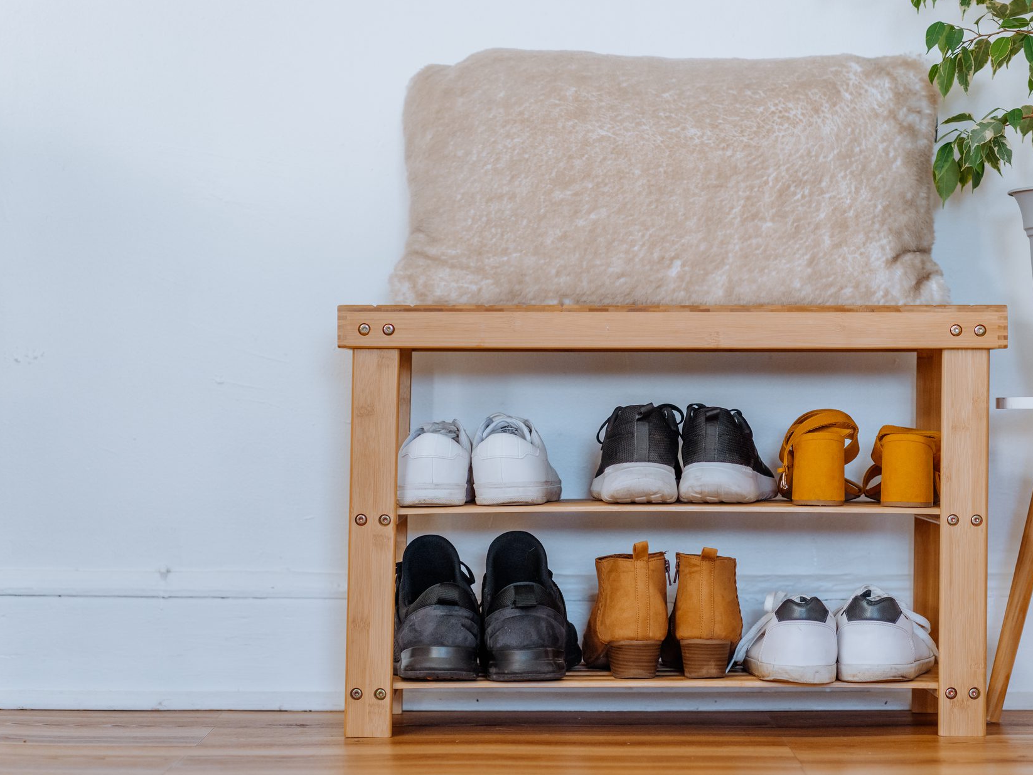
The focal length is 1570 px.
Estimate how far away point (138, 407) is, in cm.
184.1
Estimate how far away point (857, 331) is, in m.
1.619
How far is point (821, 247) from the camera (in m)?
1.720
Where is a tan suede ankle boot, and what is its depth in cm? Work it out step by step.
Location: (628, 614)
Opposite edges: (619, 678), (640, 541)
Span in the image = √((640 - 619)² + (678 - 541)²) = 139 px
Physical span ≈ 14.3 cm
Depth = focal length × physical span / span in the image = 1570 × 14.3 / 139 = 161.5 cm
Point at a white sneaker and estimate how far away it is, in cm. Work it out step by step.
Location: (881, 639)
Opposite edges: (836, 618), (934, 663)
Span in the image = √((934 - 836)² + (663 - 618)²) = 108 px
Physical span ≈ 11.2 cm
Depth = focal length × physical span / span in the image = 1570 × 11.2 / 108 = 162.8 cm
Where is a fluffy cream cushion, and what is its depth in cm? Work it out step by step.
Location: (668, 181)
Opposite edges: (408, 181), (932, 181)
Span in the image = 932 - 408 = 524 px
Physical span ≈ 57.8 cm
Depth = focal length × physical span / span in the image = 1570 × 57.8 / 524 = 173.2 cm
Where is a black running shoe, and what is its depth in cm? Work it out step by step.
Location: (524, 614)
Opposite edges: (509, 531), (536, 679)
Span in the image = √((536 - 509)² + (679 - 531)²) = 150 px
Physical span ≈ 15.5 cm
Depth = focal length × physical span / span in the image = 1570 × 15.5 / 150 = 162.2 cm
